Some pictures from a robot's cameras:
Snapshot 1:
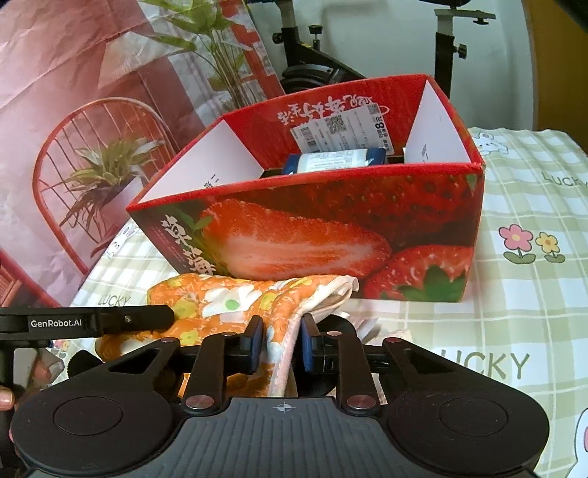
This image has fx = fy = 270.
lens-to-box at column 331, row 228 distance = 18 cm
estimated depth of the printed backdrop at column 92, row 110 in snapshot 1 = 48 cm
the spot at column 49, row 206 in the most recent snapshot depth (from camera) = 47 cm
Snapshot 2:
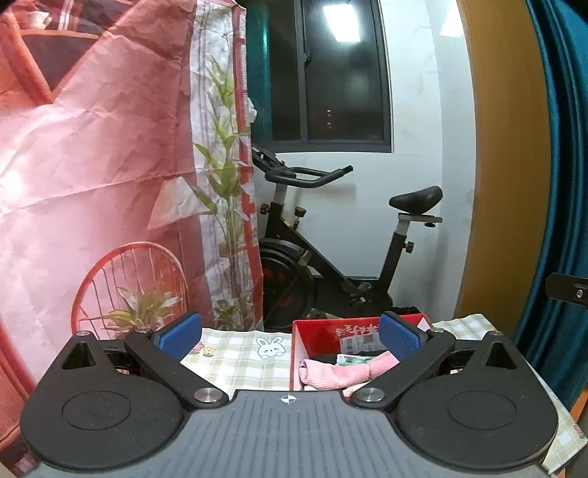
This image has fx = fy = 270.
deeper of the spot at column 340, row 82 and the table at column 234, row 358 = The spot at column 340, row 82
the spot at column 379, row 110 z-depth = 137 cm
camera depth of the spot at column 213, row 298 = 95 cm
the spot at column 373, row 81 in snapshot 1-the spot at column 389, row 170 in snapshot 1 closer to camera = The spot at column 389, row 170 in snapshot 1
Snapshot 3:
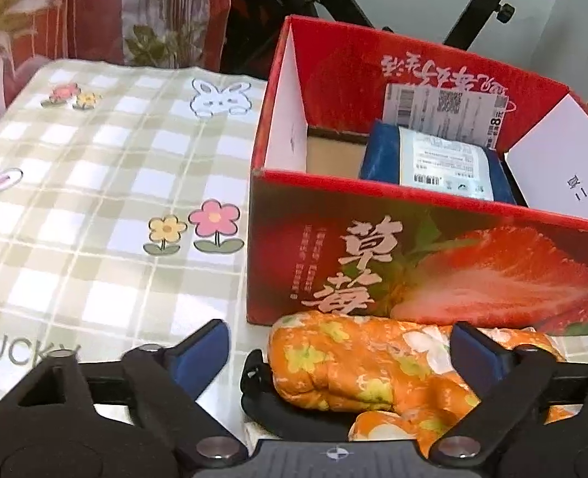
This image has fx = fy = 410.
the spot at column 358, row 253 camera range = 21 cm
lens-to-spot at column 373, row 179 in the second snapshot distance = 140 cm
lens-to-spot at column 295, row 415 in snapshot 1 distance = 5 cm
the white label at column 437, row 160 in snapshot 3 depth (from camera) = 36 cm
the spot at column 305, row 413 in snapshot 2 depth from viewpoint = 5 cm
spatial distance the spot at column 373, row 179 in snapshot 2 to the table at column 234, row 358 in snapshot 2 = 115 cm
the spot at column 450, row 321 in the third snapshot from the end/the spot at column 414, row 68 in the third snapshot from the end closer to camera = The spot at column 450, row 321 in the third snapshot from the end
